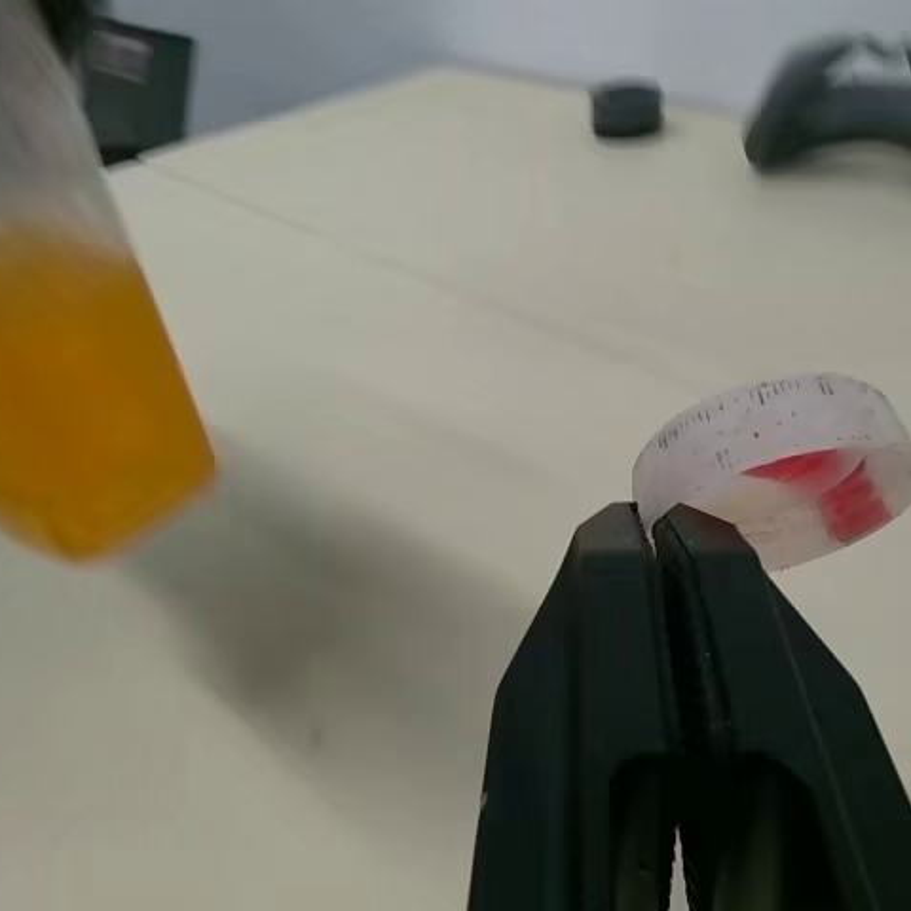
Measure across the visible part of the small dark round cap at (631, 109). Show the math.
Real size ≈ 6.1 cm
Opposite edges: (593, 109), (661, 109)
Size in pixels = 661 - 593 = 68 px
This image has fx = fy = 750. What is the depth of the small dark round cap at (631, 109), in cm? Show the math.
Depth = focal length × real size / size in pixels = 750 × 6.1 / 68 = 67.3 cm
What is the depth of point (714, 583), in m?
0.071
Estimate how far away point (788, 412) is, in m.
0.094
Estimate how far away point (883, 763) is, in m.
0.060
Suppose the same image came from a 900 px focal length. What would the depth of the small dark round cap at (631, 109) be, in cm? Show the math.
Depth = focal length × real size / size in pixels = 900 × 6.1 / 68 = 80.7 cm
